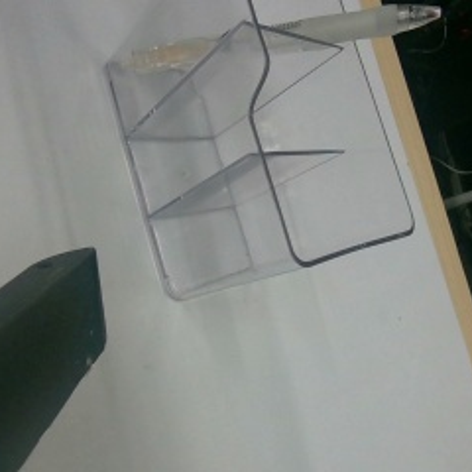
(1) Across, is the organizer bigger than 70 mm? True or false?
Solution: true
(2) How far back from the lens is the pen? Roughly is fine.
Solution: It's roughly 168 mm from the lens.
